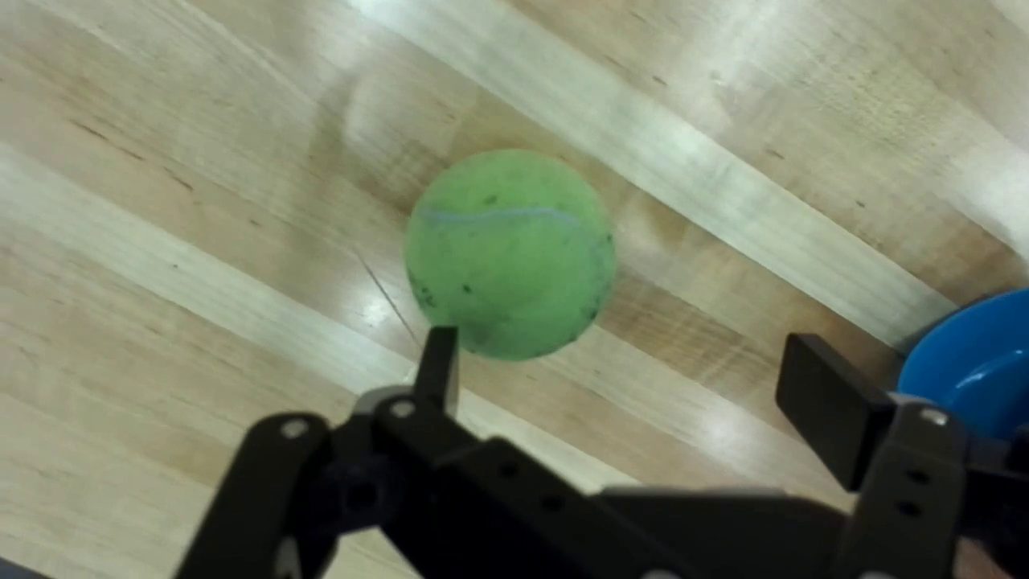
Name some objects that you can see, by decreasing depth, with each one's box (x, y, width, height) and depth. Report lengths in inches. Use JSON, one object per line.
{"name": "blue bowl", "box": [898, 290, 131, 150], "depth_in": 8.7}
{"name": "green tennis ball", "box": [404, 150, 212, 210], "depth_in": 6.3}

